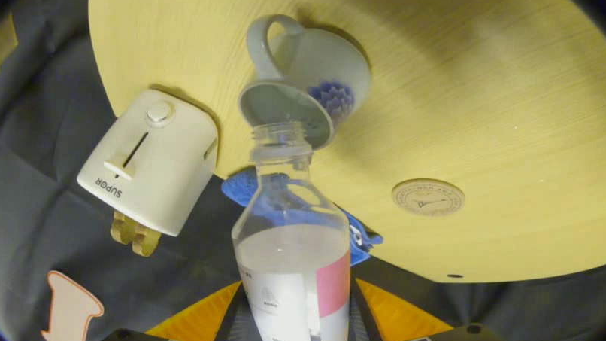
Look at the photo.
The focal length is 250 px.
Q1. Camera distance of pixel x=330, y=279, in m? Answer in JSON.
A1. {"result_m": 0.095}

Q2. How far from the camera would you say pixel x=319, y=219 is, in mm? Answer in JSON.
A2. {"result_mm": 101}

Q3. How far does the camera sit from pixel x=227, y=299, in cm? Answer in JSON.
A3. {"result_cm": 10.4}

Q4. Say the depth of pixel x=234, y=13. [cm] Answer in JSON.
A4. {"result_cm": 14.5}

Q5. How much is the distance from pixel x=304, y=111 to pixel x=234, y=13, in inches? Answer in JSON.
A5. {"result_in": 4.3}

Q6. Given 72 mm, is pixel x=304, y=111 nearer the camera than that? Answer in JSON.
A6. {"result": false}

